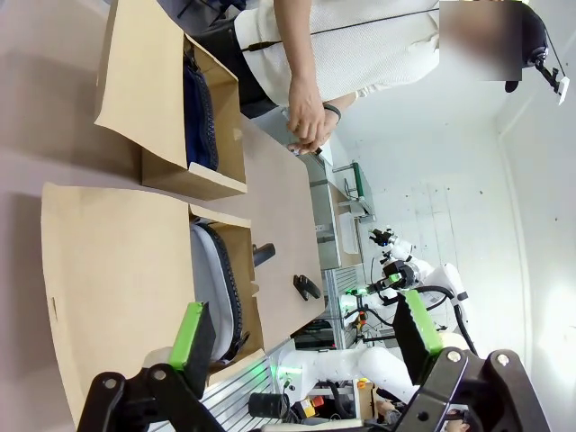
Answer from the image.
depth difference (the point at <330, 243> farther than the point at <66, 255>) (centimetres): 189.2
camera range to the point at <12, 200> (centimetres): 25.1
sensor-to-point at <550, 104> distance (centimetres): 215.8
